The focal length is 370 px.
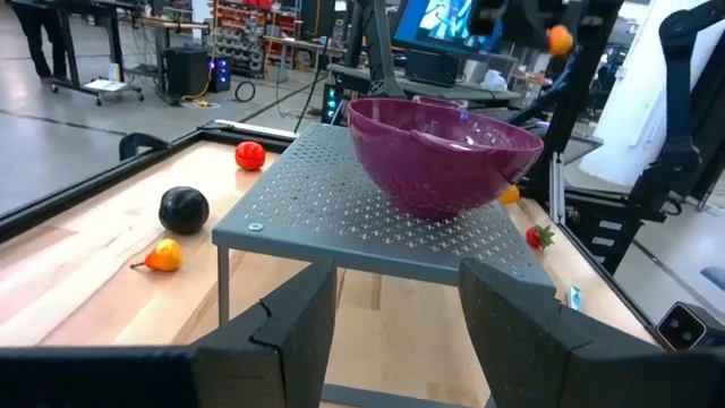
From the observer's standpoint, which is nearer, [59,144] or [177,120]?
[59,144]

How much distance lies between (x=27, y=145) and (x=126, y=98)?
115.7 cm

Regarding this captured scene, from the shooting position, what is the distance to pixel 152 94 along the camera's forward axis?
3509mm

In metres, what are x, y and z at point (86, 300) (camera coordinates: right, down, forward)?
(-0.216, 0.072, 0.281)

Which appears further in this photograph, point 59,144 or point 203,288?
point 59,144

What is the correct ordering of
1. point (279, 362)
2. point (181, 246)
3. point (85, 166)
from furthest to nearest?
point (85, 166), point (181, 246), point (279, 362)

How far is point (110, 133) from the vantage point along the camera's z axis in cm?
262.9

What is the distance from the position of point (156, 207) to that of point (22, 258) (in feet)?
0.456

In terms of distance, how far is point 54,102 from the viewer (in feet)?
9.997

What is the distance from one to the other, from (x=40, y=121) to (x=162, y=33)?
1411 mm

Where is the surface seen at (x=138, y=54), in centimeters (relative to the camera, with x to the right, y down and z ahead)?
(-241.4, -162.1, 386.0)

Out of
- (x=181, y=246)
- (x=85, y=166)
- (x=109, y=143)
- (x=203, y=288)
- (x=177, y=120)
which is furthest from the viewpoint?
(x=177, y=120)

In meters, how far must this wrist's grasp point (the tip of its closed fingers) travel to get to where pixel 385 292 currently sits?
0.252

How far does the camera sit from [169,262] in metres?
0.345

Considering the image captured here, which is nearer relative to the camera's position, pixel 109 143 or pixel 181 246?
pixel 181 246

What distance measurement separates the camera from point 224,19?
3.761 meters

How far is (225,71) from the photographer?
151.19 inches

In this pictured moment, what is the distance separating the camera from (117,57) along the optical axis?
3.376 meters

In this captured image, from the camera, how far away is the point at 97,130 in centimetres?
264.4

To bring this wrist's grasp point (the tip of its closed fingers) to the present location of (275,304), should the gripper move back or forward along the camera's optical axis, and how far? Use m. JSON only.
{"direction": "back", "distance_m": 0.036}

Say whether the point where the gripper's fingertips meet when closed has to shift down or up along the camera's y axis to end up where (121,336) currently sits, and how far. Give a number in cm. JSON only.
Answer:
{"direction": "down", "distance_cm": 7.2}

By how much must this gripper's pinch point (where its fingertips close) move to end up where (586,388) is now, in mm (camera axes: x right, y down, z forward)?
(23, 8, -55)

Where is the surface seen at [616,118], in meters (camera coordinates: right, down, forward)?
(2.018, -0.715, 2.917)

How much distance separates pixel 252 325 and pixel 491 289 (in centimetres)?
5.3

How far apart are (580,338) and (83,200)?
0.532 meters

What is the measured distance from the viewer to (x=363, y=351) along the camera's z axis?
0.293 m

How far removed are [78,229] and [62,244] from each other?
0.160ft
